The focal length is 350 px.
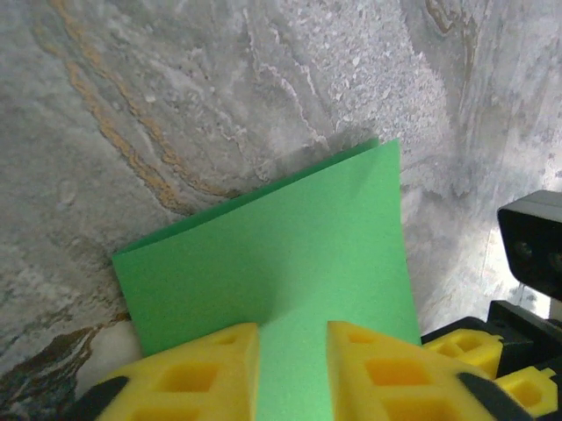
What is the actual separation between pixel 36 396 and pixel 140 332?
1.9cm

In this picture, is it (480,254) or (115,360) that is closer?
(115,360)

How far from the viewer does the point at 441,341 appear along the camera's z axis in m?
0.165

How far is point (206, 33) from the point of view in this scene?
69mm

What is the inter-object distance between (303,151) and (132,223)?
51 millimetres

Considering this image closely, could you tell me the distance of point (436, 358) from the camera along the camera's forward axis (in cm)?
6.9

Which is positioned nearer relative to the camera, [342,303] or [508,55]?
[342,303]

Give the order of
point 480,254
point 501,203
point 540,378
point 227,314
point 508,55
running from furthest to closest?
point 501,203 > point 480,254 > point 508,55 > point 540,378 > point 227,314

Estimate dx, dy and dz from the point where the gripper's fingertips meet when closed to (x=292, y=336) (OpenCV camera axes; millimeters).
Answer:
(1, 3, 12)

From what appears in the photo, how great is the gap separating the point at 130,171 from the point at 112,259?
0.055ft

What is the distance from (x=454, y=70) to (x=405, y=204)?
0.072m

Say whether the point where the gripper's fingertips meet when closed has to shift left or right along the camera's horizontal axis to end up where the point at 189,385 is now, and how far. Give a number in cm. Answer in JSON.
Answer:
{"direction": "left", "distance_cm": 2.2}

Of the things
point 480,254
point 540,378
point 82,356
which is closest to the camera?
point 82,356

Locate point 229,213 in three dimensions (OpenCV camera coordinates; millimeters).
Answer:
(-13, 1, 82)

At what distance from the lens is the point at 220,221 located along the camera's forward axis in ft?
0.263

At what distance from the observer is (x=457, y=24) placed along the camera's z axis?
0.157m

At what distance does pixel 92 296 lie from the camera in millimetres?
64

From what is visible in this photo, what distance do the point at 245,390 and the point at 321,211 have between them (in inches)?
2.14

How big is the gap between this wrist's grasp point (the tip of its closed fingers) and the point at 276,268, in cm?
2.0

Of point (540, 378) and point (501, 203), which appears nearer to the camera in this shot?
point (540, 378)

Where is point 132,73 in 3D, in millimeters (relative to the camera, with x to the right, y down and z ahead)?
(-27, -24, 60)

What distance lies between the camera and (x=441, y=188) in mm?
189

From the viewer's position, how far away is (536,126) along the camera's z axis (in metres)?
0.362

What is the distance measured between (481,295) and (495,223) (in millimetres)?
77

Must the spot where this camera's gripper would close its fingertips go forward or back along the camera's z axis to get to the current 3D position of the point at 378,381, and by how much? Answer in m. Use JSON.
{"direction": "back", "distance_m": 0.020}

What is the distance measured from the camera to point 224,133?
0.254ft

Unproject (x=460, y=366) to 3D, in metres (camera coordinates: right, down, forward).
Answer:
(0.034, 0.030, 0.066)
